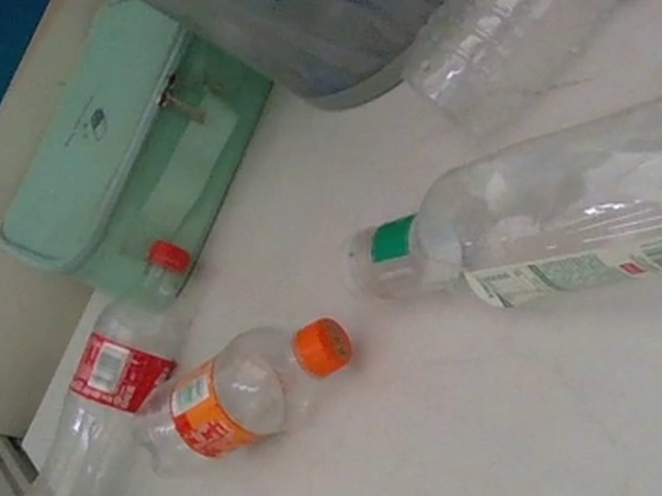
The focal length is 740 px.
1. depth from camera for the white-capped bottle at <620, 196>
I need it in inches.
That's 12 in.
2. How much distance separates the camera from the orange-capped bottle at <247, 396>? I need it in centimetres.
It's 42 cm away.
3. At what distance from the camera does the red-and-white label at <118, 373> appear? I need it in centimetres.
52 cm, roughly.
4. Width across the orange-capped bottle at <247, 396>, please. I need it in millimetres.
Best guess: 56 mm.
